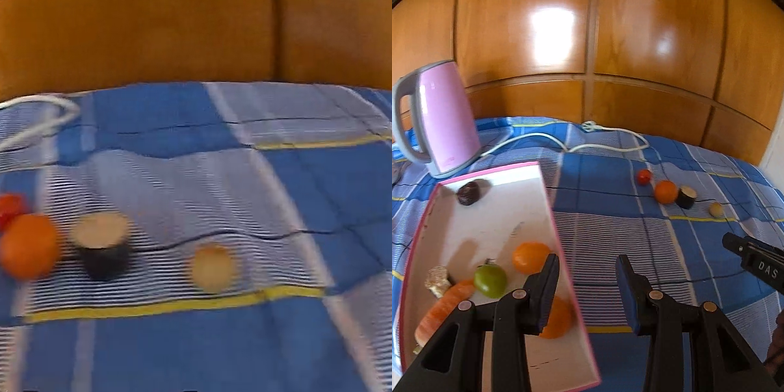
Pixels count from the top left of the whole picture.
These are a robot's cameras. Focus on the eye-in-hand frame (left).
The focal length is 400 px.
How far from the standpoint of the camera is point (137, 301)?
203 mm

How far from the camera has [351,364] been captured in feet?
0.550

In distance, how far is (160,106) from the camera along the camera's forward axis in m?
0.393

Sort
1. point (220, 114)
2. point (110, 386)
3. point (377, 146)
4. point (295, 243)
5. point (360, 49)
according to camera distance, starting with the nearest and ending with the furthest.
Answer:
point (110, 386)
point (295, 243)
point (377, 146)
point (220, 114)
point (360, 49)

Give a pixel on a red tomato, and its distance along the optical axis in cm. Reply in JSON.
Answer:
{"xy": [5, 209], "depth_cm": 24.2}

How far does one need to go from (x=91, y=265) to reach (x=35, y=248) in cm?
3.2

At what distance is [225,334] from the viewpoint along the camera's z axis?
184 millimetres

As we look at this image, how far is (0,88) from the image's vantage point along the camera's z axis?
16.73 inches

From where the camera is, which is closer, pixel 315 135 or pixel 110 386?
pixel 110 386

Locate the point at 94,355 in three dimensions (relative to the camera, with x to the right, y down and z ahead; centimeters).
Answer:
(-4.7, 7.5, 17.3)

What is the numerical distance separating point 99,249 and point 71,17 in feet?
1.035

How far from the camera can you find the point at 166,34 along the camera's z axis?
0.436m

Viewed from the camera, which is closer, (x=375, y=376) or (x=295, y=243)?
(x=375, y=376)

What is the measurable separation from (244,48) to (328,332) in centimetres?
37.0

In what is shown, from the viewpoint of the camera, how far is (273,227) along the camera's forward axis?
251 mm

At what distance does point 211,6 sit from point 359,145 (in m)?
0.224

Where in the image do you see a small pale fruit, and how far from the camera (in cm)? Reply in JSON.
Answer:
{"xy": [212, 267], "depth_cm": 20.2}

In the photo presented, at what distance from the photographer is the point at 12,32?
0.394m

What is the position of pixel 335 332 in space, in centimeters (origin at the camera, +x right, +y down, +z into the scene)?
(7.3, 6.4, 18.4)
